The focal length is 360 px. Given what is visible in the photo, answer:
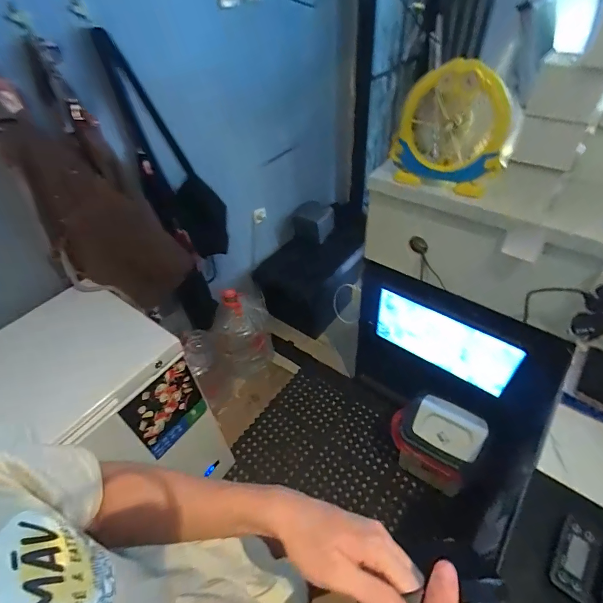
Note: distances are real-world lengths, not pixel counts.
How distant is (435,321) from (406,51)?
60.01 inches

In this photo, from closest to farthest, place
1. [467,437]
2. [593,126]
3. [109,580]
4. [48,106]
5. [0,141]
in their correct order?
[109,580]
[593,126]
[0,141]
[48,106]
[467,437]

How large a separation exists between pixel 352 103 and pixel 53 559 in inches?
89.31

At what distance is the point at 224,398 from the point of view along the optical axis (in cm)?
169.6

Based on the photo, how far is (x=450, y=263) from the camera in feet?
3.35

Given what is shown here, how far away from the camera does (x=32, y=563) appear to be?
21.3cm

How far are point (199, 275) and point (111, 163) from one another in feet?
1.46

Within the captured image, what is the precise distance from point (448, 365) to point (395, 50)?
1578 millimetres

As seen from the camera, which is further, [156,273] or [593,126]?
[156,273]

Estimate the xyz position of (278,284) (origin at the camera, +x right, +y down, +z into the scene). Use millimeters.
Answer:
(-125, -96, 1986)

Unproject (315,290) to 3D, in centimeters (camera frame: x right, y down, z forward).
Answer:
(7.4, -6.2, 194.4)

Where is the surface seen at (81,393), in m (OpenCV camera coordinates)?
(-0.505, 0.211, 0.825)

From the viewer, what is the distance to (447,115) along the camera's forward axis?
31.32 inches

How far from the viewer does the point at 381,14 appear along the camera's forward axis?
5.258ft

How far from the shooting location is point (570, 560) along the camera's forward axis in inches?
23.49

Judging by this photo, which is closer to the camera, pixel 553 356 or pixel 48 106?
pixel 48 106

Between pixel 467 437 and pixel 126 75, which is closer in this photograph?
pixel 126 75

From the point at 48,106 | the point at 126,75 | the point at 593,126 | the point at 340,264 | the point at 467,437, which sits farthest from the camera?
the point at 340,264

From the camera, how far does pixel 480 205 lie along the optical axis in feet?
2.87

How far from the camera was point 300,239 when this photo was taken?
1.95 meters

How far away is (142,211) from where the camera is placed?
1.07m

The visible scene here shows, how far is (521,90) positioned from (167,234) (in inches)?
41.55

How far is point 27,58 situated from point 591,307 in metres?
1.35
